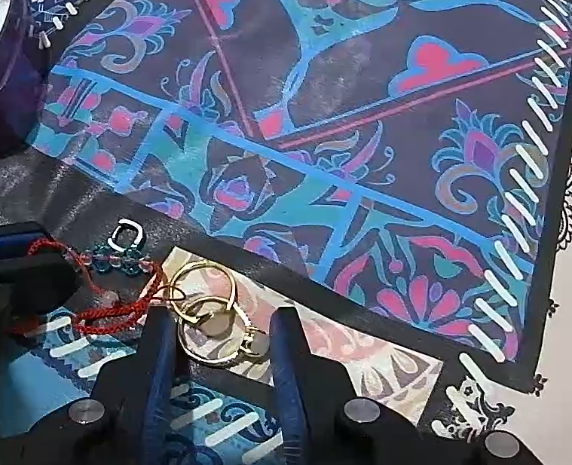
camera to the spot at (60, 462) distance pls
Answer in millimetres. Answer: Roughly 62 millimetres.
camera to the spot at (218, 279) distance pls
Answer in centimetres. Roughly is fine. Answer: About 13 centimetres.
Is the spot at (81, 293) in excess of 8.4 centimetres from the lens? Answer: Yes
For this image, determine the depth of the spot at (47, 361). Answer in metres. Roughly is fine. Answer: Roughly 0.11 metres.
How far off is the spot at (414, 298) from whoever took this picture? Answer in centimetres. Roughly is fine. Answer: Close to 13 centimetres.
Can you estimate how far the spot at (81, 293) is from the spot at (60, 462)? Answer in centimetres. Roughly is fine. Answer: Estimated: 7 centimetres.
